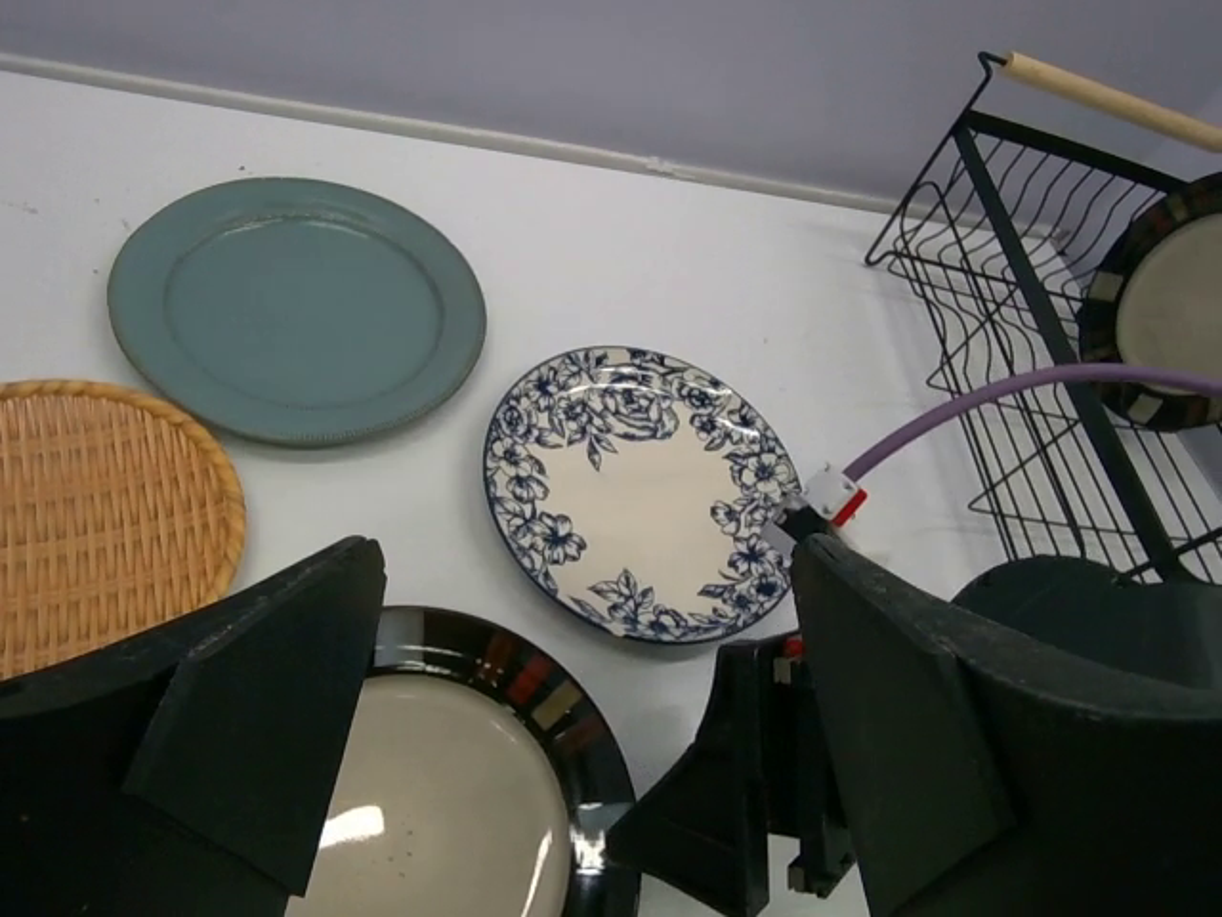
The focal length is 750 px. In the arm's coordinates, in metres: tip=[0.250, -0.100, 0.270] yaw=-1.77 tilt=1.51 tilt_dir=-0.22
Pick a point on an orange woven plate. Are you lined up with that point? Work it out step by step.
Orange woven plate: at (121, 495)
Where the gripper would land if lowered vertically: (439, 807)
Error right in the picture ~ -0.180 m
Error up in the picture ~ 0.135 m
Picture right, in the arm's axes = (cos(yaw), sin(yaw)) = (cos(-1.77), sin(-1.77)) = (-0.198, -0.980)
Picture up, in the arm's axes = (-sin(yaw), cos(yaw)) = (0.980, -0.198)
Move = error right * picture right + error up * picture up = -0.180 * (-0.198, -0.980) + 0.135 * (0.980, -0.198) = (0.168, 0.150) m
Target = tip + move = (0.250, -0.100) + (0.168, 0.150) = (0.418, 0.050) m
Length of the move = sqrt(0.168**2 + 0.150**2) = 0.225 m
Lined up (within 0.02 m)? 0.225 >= 0.02, so no
